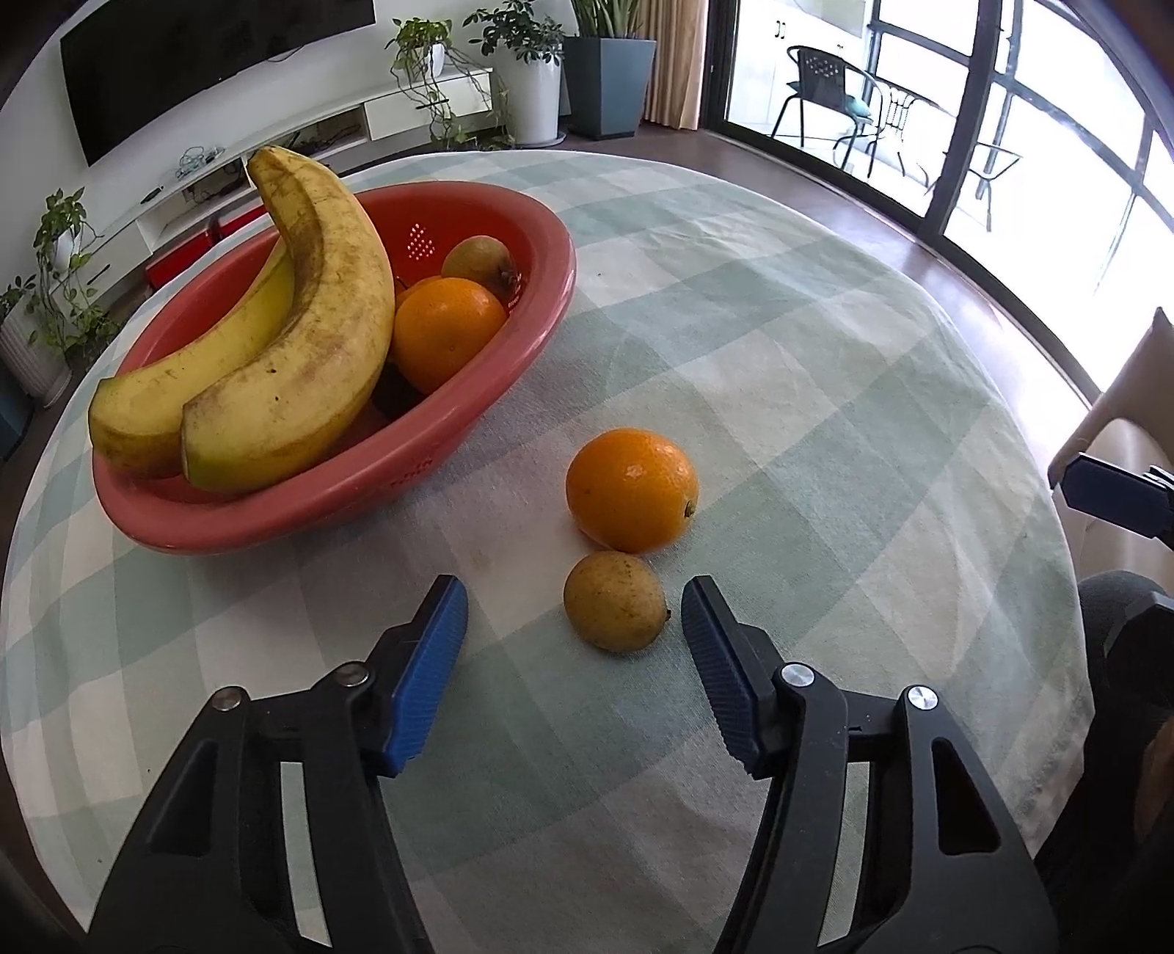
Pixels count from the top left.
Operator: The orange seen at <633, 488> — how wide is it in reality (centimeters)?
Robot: ~3.6 centimetres
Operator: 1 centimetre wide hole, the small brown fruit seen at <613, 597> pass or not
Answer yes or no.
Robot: no
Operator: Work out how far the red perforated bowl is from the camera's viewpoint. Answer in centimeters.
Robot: ~18.3 centimetres
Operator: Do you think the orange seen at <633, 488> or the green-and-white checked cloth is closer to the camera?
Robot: the orange
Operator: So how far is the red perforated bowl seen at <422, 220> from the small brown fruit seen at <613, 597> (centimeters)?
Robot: ~18.6 centimetres
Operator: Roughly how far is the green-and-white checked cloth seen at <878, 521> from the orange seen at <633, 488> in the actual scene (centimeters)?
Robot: ~9.9 centimetres
